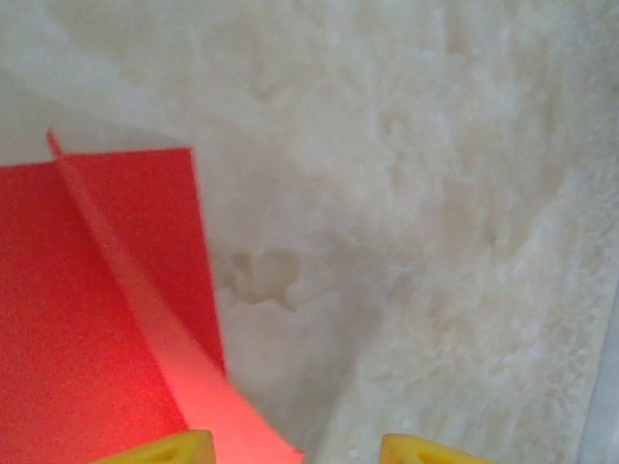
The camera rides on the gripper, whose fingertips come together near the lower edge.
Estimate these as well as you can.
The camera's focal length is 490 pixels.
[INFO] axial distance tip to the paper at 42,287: 0.067 m
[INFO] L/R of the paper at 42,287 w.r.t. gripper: left
